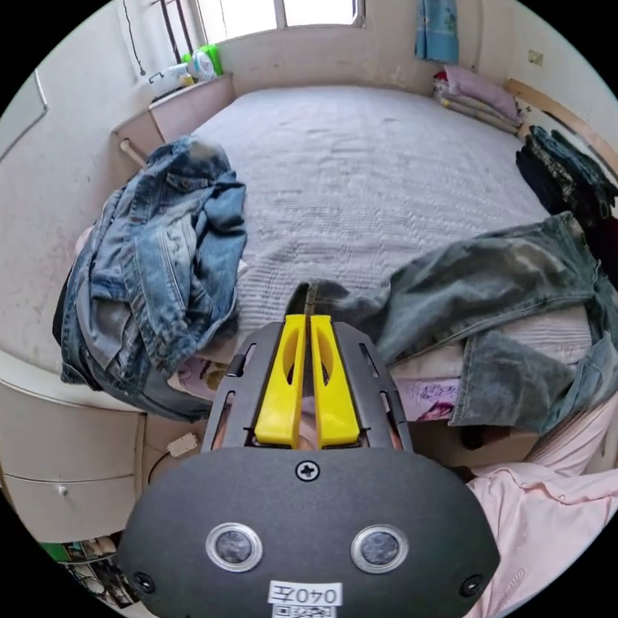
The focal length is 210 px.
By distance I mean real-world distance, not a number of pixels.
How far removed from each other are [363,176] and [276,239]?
1.021 ft

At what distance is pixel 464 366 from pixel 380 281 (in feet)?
0.636

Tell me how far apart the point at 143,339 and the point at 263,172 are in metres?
0.528

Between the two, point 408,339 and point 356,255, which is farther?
point 356,255

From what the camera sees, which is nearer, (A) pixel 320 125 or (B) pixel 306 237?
(B) pixel 306 237

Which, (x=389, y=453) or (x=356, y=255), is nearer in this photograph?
(x=389, y=453)

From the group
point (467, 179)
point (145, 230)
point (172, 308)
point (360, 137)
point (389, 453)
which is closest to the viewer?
point (389, 453)

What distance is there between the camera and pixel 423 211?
40.1 cm

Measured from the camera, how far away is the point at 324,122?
69.2cm

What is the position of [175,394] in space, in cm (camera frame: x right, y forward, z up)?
(-26.4, 34.3, -16.8)

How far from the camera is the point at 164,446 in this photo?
70.7 cm

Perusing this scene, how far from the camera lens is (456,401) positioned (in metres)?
0.255

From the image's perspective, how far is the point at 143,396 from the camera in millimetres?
336

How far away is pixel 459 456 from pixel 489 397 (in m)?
0.722

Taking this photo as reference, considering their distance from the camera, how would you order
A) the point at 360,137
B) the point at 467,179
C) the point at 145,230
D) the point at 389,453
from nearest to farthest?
the point at 389,453 → the point at 145,230 → the point at 467,179 → the point at 360,137

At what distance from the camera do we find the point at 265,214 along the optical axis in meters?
0.426

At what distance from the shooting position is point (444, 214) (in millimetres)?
394

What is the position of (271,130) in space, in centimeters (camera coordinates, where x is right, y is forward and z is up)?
(-16.4, 68.9, 76.2)

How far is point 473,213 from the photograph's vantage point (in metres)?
0.396

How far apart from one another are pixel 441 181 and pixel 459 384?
1.817 feet

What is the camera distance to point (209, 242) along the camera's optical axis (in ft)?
1.267

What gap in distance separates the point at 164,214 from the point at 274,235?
1.024 feet

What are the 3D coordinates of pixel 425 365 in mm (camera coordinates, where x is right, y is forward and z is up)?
(170, 268, -82)
